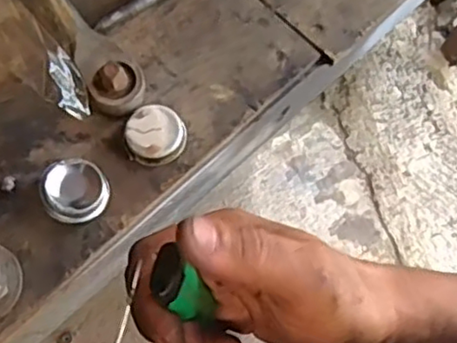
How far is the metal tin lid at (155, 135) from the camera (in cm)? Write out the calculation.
Endpoints: (123, 135), (187, 135)
Real size ≈ 4.6 cm
Size in the image = 187 − 123 = 64 px
Focal length ≈ 650 px
Depth = focal length × real size ÷ size in the image = 650 × 4.6 ÷ 64 = 46.7 cm
